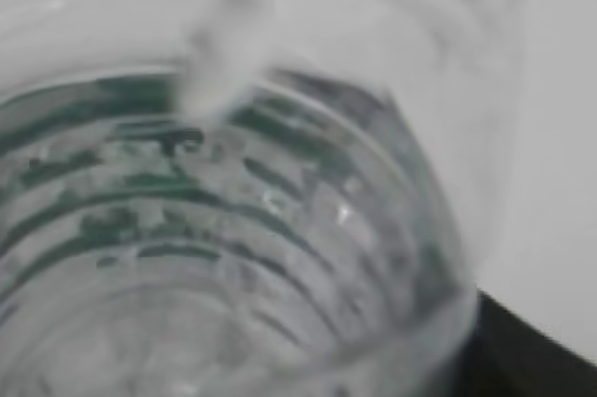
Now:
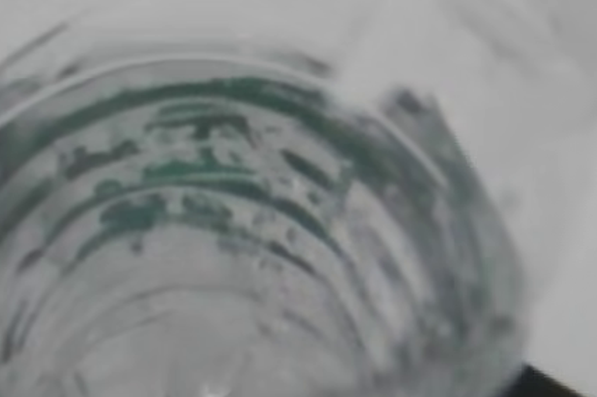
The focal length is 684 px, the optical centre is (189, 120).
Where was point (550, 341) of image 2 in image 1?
[460, 207]
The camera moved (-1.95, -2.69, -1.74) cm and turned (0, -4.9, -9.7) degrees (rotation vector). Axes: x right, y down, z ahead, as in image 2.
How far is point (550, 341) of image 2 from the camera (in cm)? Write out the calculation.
Match in image 1: (460, 207)
Lens distortion: small
Without the rotation = (460, 207) rotated by (0, 4.9, 9.7) degrees = (510, 261)
Disparity in y = 261 - 341 = -80 px
Pixels from centre = 261 - 120 = 141 px
Depth = (focal length · move down - pixels from centre · move ahead) / disparity = (684 · (-2.69) - 141 · (-1.74)) / (-80) = (-1839.96 - (-245.34)) / (-80) = -1594.62 / (-80) = 19.9 cm
